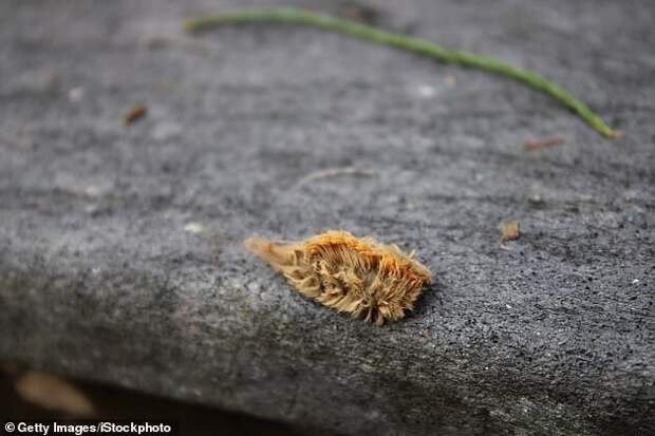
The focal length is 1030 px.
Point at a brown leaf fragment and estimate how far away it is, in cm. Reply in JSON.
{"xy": [53, 394], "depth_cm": 18.9}
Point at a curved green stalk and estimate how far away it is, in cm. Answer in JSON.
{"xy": [403, 45], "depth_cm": 20.5}
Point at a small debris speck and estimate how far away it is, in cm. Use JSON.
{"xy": [543, 143], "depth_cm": 17.8}
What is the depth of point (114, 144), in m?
0.189
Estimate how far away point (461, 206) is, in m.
0.168
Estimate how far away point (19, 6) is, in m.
0.232
